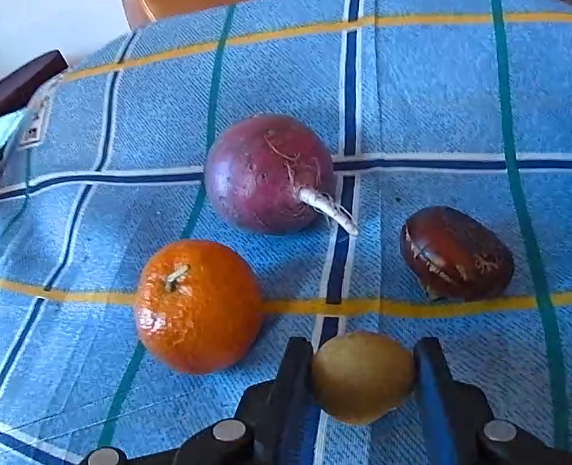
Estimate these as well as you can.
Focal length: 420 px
Which of point (x=553, y=182) and point (x=46, y=133) is the camera farther from?
Answer: point (x=46, y=133)
Less than 50 centimeters from the camera: is that where point (x=227, y=105) is?
Answer: Yes.
how far away is point (x=73, y=329) from the camera in this shot
Report lengths in cm.
Answer: 18.1
Say which is nearer to the lens: point (x=445, y=38) or point (x=333, y=289).
Answer: point (x=333, y=289)
From this vantage point, how far off is point (x=232, y=389) (cm)?
Answer: 14.0
From point (x=227, y=105), how far is point (x=445, y=38) (cm)?
Answer: 12.3
